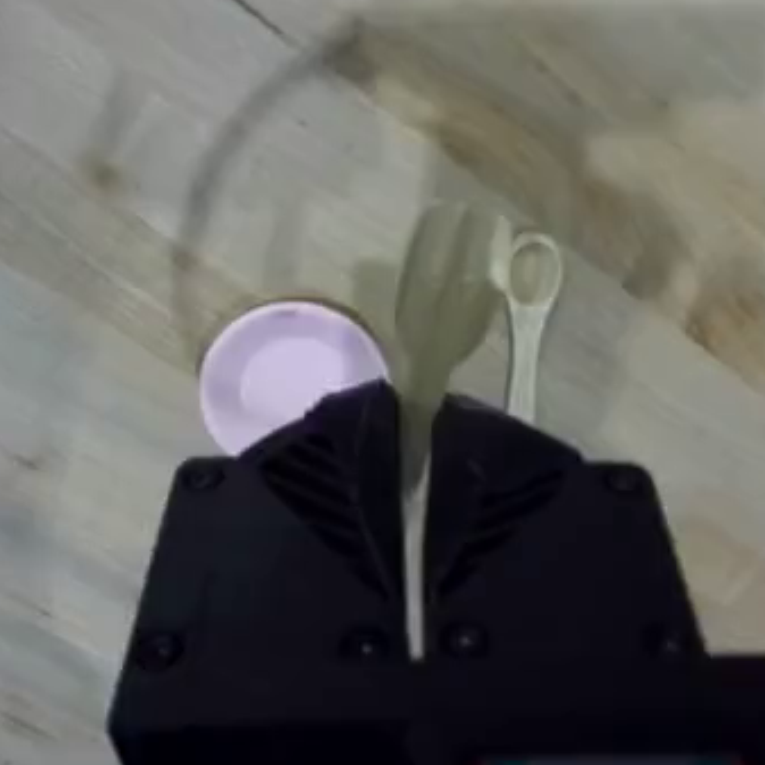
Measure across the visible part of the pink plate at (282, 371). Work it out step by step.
Actual span ≈ 7.4 cm
Edge pixels: (201, 403), (357, 324)
Span in pixels = √((357 - 201)² + (403 - 324)²) = 175 px
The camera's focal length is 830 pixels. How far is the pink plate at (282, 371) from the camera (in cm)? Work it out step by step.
Depth = focal length × actual span / span in pixels = 830 × 7.4 / 175 = 35.1 cm
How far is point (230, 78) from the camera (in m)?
0.314
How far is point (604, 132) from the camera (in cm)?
32.8
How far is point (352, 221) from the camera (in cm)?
33.5
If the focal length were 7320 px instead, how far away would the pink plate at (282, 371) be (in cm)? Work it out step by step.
Depth = focal length × actual span / span in pixels = 7320 × 7.4 / 175 = 309.5 cm
